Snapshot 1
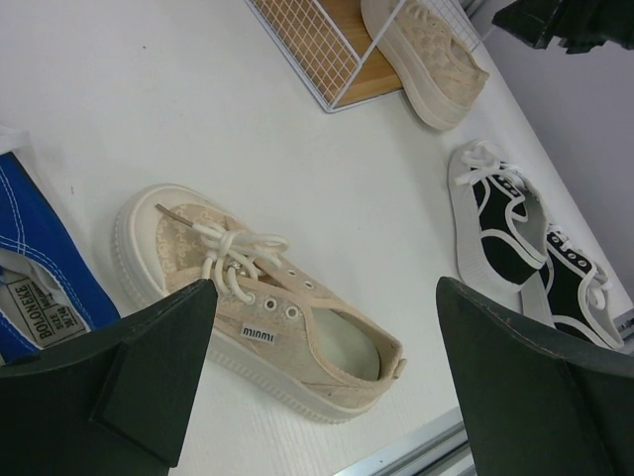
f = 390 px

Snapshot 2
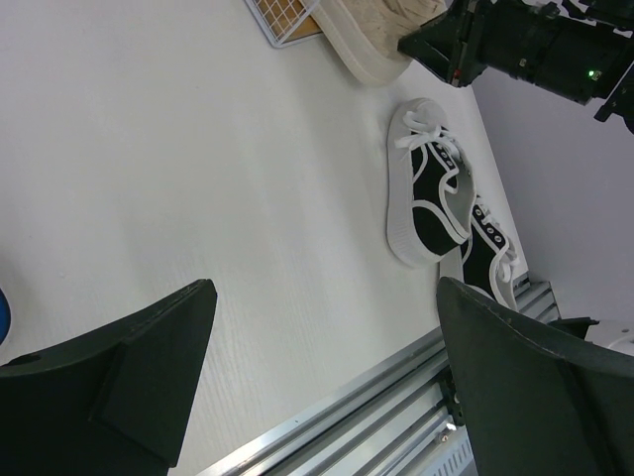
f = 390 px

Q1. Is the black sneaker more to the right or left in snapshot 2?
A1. right

